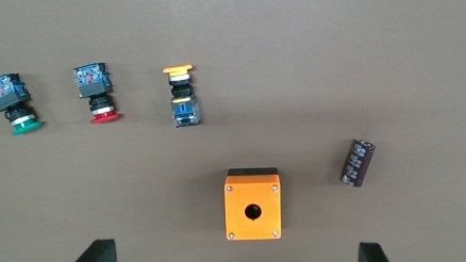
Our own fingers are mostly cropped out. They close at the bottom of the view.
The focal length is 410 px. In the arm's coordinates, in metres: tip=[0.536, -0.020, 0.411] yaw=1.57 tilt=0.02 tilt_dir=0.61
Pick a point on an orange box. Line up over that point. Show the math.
Orange box: pixel (250, 189)
Spot straight below the gripper: (253, 105)
Error right in the image ≈ -0.005 m
Error up in the image ≈ -0.102 m
Image right, in the arm's axes = (cos(yaw), sin(yaw)) = (cos(1.57), sin(1.57)) = (0.001, 1.000)
Image up, in the arm's axes = (-sin(yaw), cos(yaw)) = (-1.000, 0.001)
Move = error right · image right + error up · image up = -0.005 · (0.001, 1.000) + (-0.102) · (-1.000, 0.001) = (0.102, -0.005) m
Target = tip + move = (0.536, -0.020) + (0.102, -0.005) = (0.638, -0.025) m
Length of the move = √(0.102² + (-0.005)²) = 0.102 m
Already lined up (within 0.02 m)? 0.102 ≥ 0.02, so no
